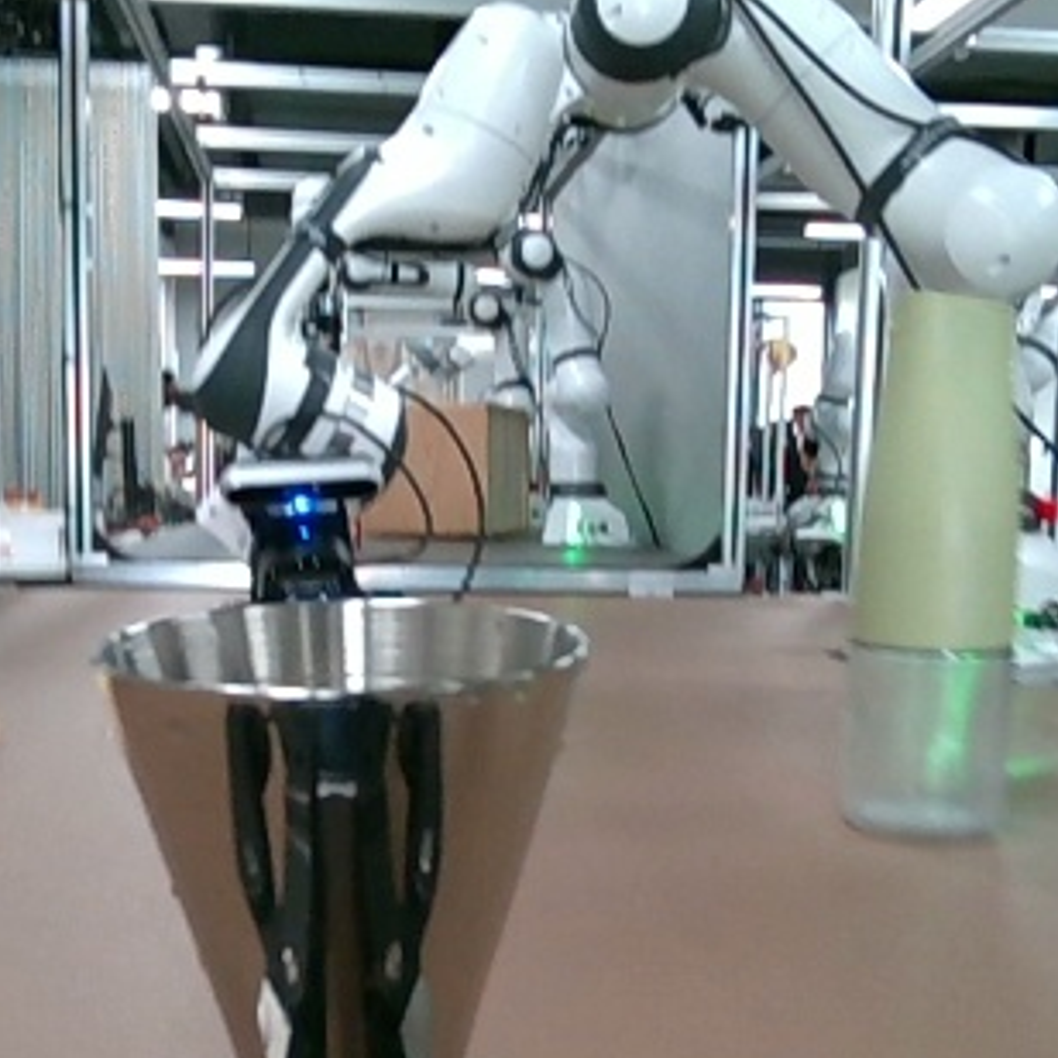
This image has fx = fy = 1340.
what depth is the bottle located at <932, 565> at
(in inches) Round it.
That's 22 in.
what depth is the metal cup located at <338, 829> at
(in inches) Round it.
That's 4 in.
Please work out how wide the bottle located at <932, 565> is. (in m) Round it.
0.06 m, roughly.
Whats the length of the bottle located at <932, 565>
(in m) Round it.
It's 0.23 m long.
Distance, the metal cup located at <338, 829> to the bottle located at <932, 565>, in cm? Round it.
It comes to 51 cm.
